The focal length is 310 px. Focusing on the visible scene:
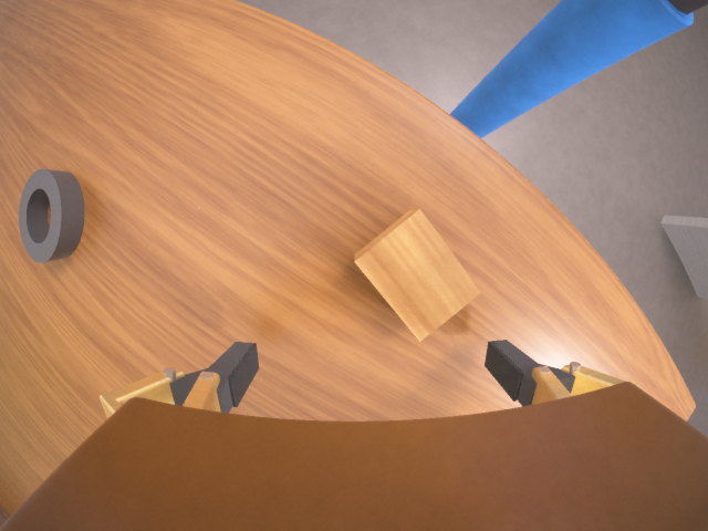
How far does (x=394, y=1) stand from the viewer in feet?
2.70

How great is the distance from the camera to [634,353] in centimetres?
14.3

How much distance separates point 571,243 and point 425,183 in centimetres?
8.4

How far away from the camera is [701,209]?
915 mm

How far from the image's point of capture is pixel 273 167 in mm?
128

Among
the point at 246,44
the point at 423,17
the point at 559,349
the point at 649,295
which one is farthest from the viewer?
the point at 649,295

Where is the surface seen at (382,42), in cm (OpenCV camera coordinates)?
(9.4, -74.4, 85.4)

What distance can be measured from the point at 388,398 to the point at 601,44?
35.5 centimetres

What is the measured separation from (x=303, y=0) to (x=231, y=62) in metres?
1.11

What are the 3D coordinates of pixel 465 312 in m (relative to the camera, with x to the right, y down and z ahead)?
(0.052, 0.022, 0.138)

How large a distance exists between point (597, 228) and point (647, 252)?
381 mm

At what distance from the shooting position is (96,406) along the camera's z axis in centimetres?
15.1

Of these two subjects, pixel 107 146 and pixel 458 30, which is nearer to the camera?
pixel 107 146

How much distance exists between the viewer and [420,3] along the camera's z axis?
2.702ft

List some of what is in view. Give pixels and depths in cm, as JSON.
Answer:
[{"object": "block", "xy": [416, 273], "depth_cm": 11.4}]

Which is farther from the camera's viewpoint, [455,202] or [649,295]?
[649,295]

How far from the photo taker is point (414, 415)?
147mm

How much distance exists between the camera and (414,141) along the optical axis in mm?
126
